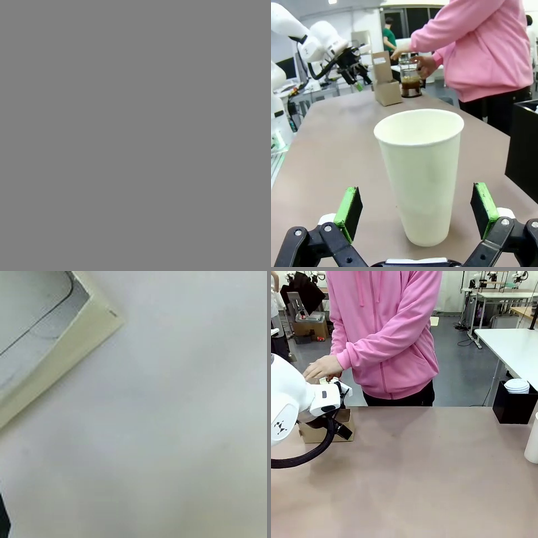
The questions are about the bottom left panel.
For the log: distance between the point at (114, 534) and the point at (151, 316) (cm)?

About 11.2cm, straight-line.

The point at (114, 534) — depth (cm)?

It's 24.5cm away.

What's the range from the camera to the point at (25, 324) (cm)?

Close to 24.5cm.

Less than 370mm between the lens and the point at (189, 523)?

yes

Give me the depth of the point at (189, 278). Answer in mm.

236mm.

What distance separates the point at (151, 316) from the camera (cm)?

About 23.8cm.

